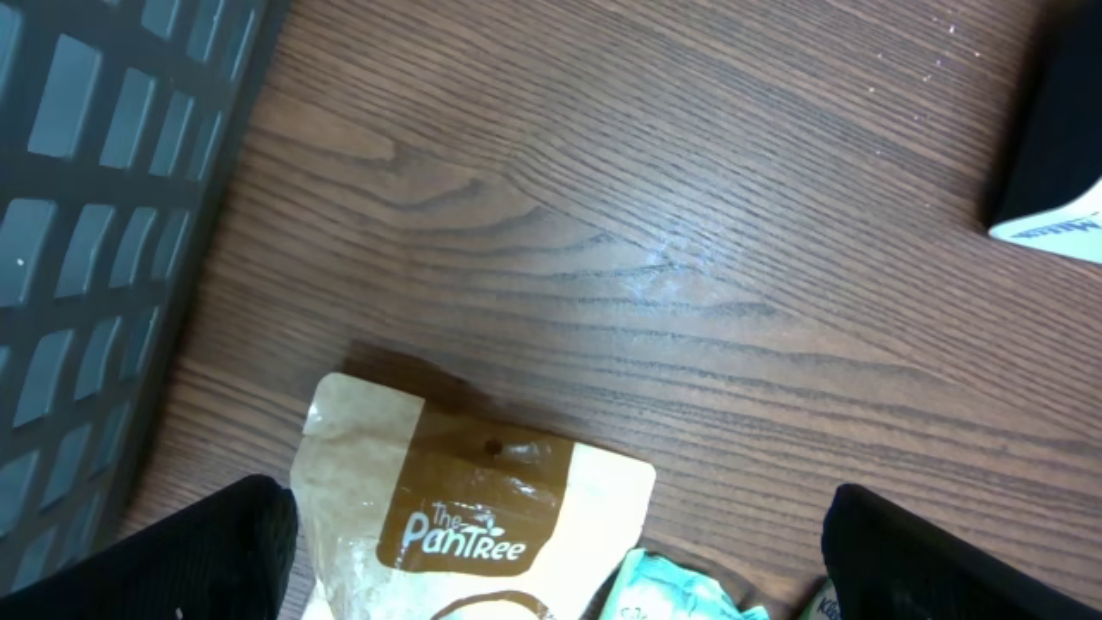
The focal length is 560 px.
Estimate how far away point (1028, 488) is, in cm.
27.8
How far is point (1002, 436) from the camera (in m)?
0.27
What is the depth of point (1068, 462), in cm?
27.8
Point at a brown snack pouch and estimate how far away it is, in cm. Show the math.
Pixel: (472, 515)
Opposite edges: (291, 482), (609, 574)
Size in pixels = sqrt((609 - 291)^2 + (574 - 482)^2) = 331 px
True size ≈ 14.3 cm
Distance = focal length * true size / size in pixels = 560 * 14.3 / 331 = 24.2 cm
